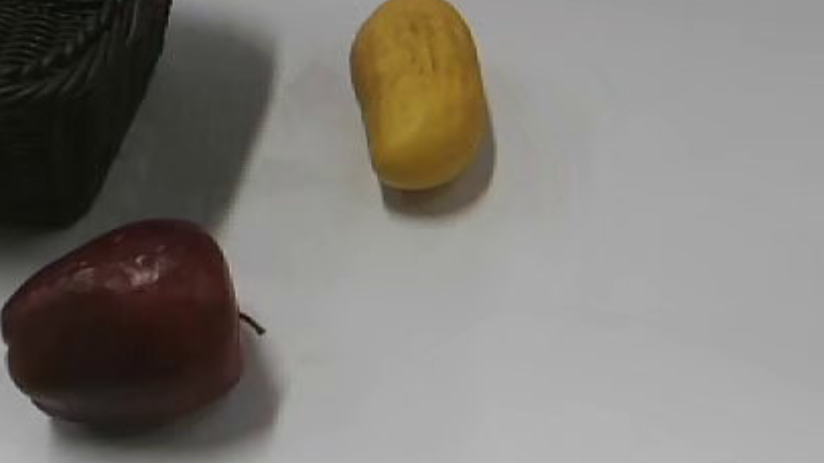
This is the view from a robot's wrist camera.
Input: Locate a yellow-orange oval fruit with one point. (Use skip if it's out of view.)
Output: (421, 88)
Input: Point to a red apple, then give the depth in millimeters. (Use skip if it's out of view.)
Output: (122, 321), 338 mm
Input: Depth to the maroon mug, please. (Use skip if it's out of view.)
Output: skip
